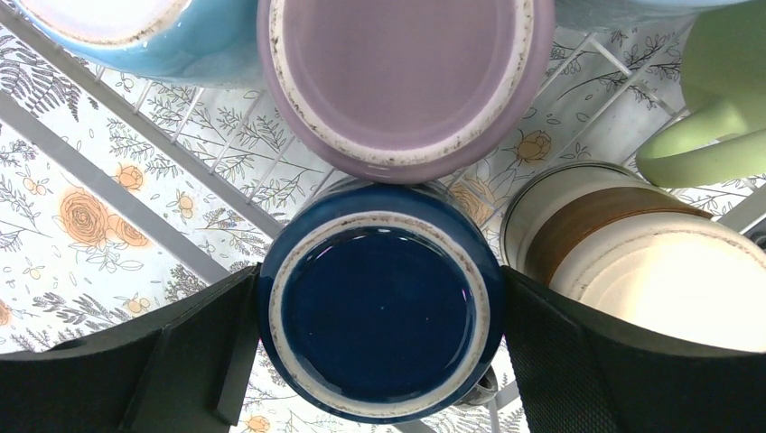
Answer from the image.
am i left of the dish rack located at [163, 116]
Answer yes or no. no
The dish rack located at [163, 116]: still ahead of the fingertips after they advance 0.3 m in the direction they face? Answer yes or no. no
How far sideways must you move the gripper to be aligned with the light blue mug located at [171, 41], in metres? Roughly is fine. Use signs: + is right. -0.06
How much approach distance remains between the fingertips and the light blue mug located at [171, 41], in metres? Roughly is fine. 0.03
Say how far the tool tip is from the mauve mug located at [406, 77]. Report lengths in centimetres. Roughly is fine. 7
